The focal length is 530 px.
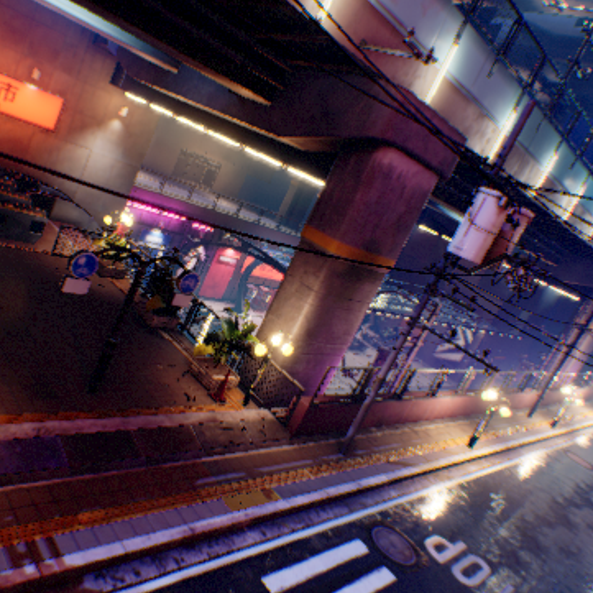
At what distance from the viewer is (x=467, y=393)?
22.1 m

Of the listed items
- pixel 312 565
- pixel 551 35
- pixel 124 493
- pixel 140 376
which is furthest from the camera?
pixel 551 35

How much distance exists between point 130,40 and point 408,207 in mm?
10915

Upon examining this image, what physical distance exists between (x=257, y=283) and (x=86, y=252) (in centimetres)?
3627

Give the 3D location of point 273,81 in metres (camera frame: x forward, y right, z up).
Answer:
(14.93, -0.73, 6.26)

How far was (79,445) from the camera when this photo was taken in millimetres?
9578

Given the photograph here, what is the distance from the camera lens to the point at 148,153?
55.4 metres

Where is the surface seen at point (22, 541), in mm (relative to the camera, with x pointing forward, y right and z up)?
(7397, -3991, -3520)

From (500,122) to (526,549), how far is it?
13.2 metres

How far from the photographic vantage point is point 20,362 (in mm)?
11045

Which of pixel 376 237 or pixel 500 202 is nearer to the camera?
pixel 500 202

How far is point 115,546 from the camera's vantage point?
816 cm

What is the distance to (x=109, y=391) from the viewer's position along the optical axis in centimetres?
1167

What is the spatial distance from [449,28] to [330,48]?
3367 millimetres

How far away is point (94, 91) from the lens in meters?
24.4

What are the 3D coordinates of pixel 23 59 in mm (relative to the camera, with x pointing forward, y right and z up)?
(21673, -12082, 10476)

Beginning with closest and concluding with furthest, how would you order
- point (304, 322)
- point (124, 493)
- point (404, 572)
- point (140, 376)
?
point (124, 493), point (404, 572), point (140, 376), point (304, 322)

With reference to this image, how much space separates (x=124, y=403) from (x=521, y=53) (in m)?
48.1

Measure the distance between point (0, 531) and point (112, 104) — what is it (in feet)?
74.9

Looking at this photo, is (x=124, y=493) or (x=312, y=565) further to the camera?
(x=312, y=565)

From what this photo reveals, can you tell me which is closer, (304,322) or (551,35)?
(304,322)

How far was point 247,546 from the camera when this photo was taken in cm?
994

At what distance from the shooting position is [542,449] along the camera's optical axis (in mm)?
24867
